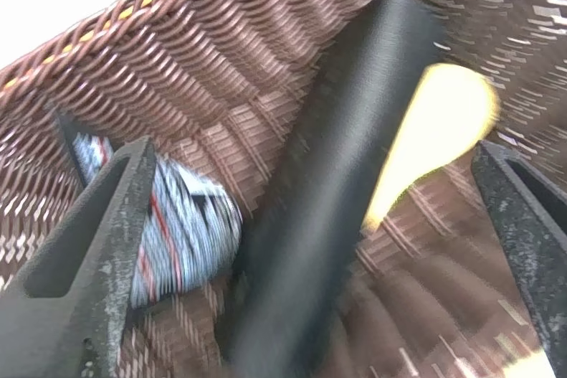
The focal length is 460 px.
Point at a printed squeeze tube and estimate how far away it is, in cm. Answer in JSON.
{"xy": [188, 224], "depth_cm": 19.1}
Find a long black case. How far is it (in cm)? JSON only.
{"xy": [325, 181], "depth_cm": 20.2}
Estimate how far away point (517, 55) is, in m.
0.209
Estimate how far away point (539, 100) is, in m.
0.211
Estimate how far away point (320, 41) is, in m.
0.268
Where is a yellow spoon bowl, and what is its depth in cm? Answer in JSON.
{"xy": [439, 117], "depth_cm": 23.0}
